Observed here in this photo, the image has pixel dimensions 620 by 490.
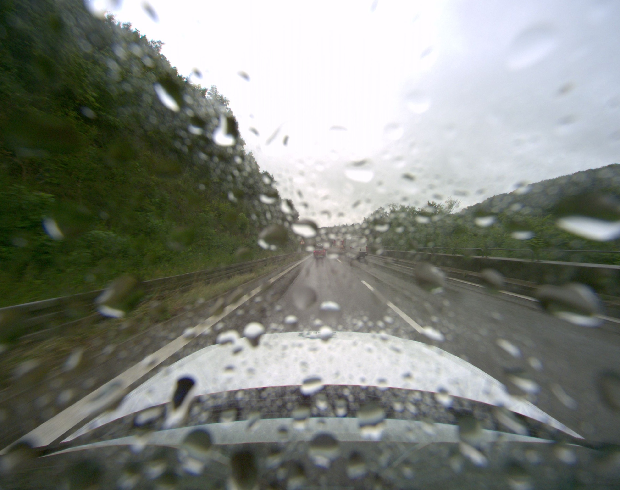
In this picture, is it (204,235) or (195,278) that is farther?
(204,235)

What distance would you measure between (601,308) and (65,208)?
14058 mm

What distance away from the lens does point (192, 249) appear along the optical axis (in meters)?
13.3

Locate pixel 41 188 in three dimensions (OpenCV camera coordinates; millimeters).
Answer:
(-8237, -1640, 7005)

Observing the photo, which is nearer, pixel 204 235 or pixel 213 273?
pixel 213 273

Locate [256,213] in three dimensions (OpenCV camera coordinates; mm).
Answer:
(-10224, -5251, 41121)

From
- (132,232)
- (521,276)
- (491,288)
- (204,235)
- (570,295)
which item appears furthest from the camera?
(204,235)

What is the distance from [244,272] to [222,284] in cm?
345

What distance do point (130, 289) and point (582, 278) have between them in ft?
37.0

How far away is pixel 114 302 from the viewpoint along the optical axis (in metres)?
4.24

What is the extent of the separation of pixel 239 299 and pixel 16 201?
6270 millimetres

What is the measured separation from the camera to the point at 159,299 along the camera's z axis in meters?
4.96

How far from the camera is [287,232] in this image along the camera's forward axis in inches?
2392

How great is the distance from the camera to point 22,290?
4.57 m

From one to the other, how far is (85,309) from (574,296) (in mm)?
10675

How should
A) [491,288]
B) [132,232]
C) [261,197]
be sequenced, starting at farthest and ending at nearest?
[261,197], [132,232], [491,288]

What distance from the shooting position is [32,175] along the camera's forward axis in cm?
793

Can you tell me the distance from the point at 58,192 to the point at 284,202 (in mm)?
53714

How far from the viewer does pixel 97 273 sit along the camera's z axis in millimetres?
6137

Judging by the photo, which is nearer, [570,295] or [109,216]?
[570,295]

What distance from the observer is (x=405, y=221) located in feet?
112

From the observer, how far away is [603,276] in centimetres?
593

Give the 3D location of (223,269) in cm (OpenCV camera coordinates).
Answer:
(-350, 98, 889)
